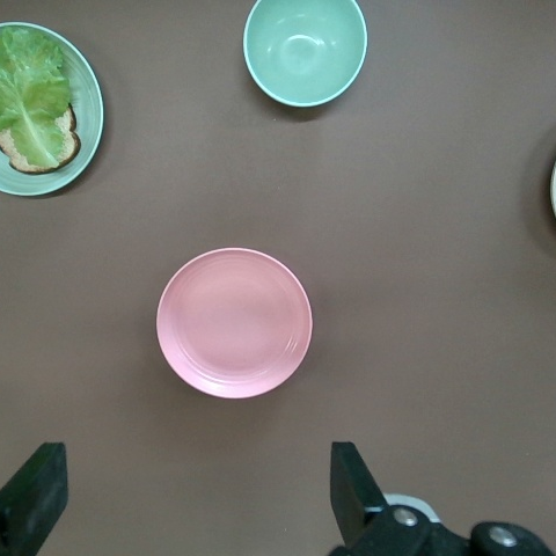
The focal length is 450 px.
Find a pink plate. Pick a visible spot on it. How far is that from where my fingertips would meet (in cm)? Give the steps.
Where the fingertips would meet: at (200, 452), depth ≈ 16.4 cm
Pink plate: at (233, 309), depth ≈ 59.2 cm
Ahead = object depth - fingertip depth = 59.2 - 16.4 = 42.8 cm
Right of the fingertips ≈ 1.7 cm
Down from the fingertips ≈ -2.7 cm
Distance = sqrt(ahead^2 + right^2 + down^2) = sqrt(42.8^2 + 1.7^2 + (-2.7)^2) = 42.9 cm
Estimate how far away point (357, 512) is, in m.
0.12
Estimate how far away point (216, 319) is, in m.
0.59
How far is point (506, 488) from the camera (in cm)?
62.1
